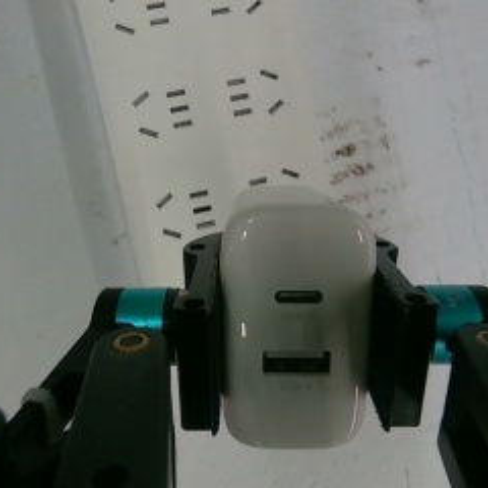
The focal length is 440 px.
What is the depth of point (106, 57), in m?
0.175
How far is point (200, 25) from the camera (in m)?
0.179
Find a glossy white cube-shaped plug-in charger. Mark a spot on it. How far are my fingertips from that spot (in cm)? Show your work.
Where the fingertips would meet: at (274, 269), depth ≈ 11.2 cm
Glossy white cube-shaped plug-in charger: at (297, 240), depth ≈ 8.5 cm
Forward = object depth − fingertip depth = 8.5 − 11.2 = -2.7 cm
Right of the fingertips ≈ 0.2 cm
Down from the fingertips ≈ -0.7 cm
Distance = √(forward² + right² + down²) = √((-2.7)² + 0.2² + (-0.7)²) = 2.8 cm
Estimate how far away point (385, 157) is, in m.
0.221
